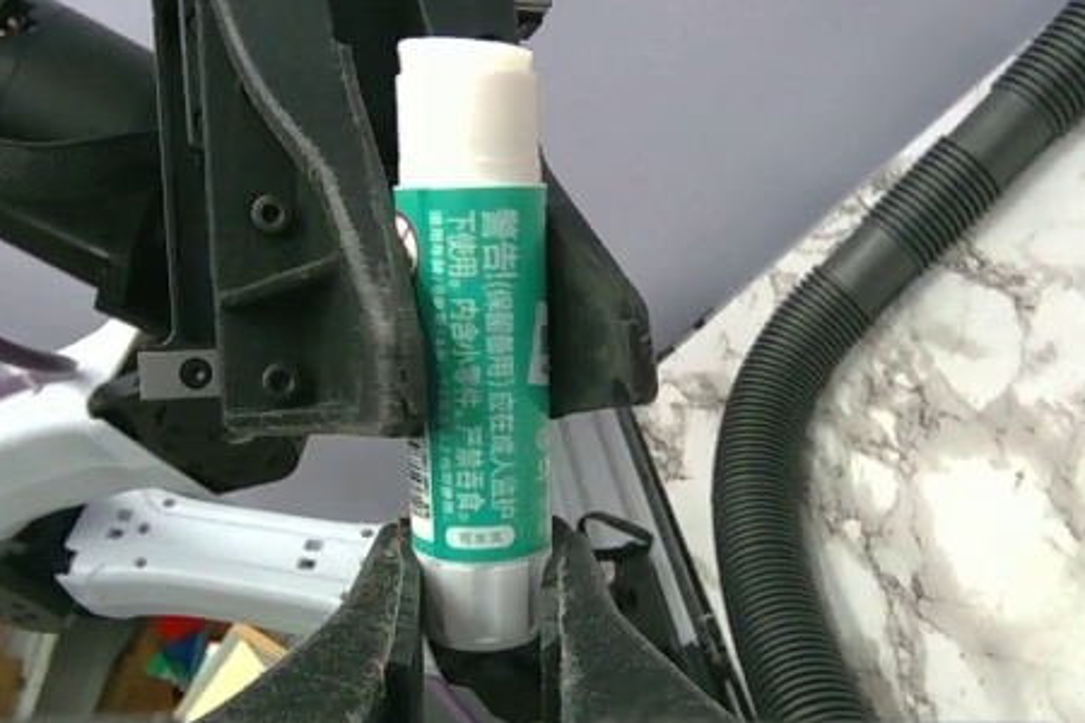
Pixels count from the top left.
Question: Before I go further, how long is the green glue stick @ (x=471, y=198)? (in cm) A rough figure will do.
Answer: 7 centimetres

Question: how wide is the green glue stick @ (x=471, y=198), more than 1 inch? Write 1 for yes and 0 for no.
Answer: 0

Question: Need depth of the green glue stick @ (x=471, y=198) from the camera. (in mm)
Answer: 112 millimetres

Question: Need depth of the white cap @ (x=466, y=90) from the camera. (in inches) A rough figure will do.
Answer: 4 inches

